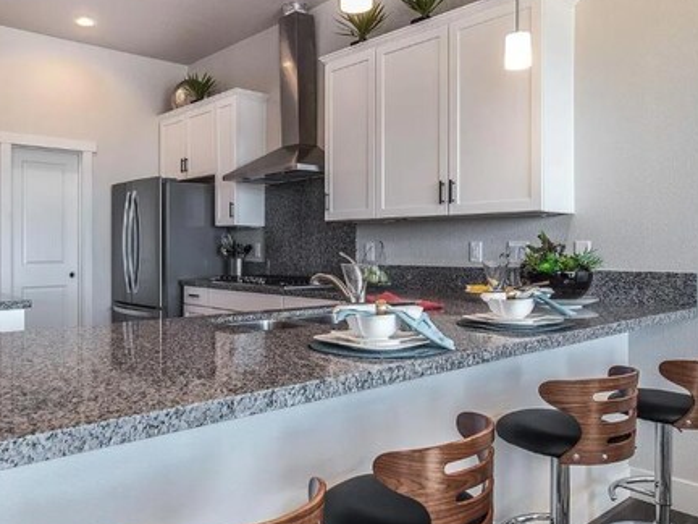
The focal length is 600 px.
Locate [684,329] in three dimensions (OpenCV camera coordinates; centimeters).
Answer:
(149, 30, 281)

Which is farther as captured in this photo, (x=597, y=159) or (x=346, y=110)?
(x=346, y=110)

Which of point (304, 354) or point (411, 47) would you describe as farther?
point (411, 47)

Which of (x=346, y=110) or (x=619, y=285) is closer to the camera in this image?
(x=619, y=285)

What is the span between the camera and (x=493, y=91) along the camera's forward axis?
9.81 ft

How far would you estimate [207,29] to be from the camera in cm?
476

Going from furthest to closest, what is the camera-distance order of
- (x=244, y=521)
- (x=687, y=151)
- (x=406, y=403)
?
(x=687, y=151)
(x=406, y=403)
(x=244, y=521)

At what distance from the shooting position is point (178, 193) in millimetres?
4614

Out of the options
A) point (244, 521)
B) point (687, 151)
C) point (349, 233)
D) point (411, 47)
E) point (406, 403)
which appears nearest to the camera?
point (244, 521)

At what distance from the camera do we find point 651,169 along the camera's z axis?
2.83 meters

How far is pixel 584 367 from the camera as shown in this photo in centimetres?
256

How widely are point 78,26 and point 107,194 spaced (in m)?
1.42

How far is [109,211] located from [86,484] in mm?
4511

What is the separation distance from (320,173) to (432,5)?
1.41 meters

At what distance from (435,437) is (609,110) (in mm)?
1938

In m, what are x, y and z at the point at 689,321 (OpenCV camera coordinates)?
(1.50, 0.26, 2.78)

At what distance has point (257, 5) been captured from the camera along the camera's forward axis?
4316 mm

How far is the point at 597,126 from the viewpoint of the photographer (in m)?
2.99

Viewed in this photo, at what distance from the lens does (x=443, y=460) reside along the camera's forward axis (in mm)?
1212

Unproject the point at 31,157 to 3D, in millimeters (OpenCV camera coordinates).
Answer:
(-2649, -868, 4786)

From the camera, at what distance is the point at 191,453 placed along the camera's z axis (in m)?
1.25

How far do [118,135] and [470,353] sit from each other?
15.3 ft

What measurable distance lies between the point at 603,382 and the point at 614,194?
4.71 feet
